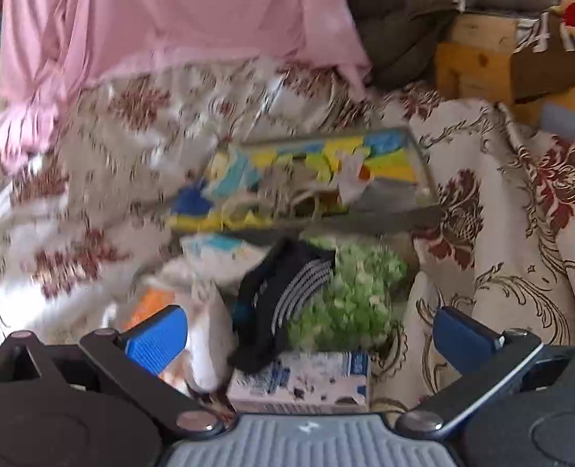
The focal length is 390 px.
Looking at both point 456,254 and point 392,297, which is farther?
point 456,254

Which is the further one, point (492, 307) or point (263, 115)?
point (263, 115)

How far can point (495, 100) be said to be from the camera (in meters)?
0.577

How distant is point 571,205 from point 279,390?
0.327 m

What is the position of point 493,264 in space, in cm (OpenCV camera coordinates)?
(18.9, 3.0, 31.9)

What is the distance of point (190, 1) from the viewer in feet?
3.142

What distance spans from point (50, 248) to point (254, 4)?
2.931ft

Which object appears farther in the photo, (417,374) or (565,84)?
(565,84)

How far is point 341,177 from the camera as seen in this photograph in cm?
44.6

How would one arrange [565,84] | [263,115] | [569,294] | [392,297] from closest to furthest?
[569,294] < [392,297] < [565,84] < [263,115]

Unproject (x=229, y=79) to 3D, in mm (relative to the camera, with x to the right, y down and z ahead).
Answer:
(-131, -336, 794)

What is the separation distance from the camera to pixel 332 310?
33.7cm

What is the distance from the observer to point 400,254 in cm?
37.9

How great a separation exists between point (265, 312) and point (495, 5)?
2.546 feet

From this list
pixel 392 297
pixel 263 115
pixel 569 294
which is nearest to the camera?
pixel 569 294

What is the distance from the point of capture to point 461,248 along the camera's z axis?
1.371 feet

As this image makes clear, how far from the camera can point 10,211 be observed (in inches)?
21.28

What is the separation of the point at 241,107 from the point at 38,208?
1.433 feet

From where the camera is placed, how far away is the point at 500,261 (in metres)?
0.317

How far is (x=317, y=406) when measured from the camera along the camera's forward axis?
274 millimetres

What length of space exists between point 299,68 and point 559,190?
633 millimetres

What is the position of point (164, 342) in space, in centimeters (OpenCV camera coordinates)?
(-3.7, 3.3, 11.0)

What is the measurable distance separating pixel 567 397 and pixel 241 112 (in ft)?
2.454
